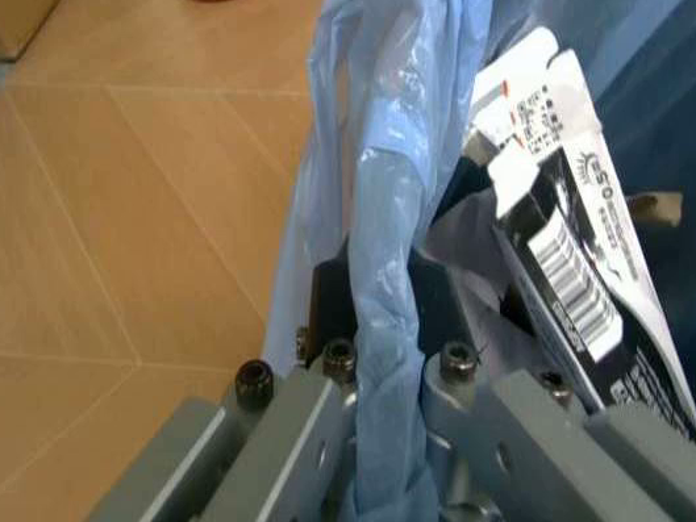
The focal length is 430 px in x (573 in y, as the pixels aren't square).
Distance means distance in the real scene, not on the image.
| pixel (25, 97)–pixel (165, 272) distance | 17 inches. |
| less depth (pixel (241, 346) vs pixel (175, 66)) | Pixel (241, 346). |
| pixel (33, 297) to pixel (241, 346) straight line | 12 inches. |
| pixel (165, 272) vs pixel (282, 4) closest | Pixel (165, 272). |
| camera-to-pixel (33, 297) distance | 22 inches. |
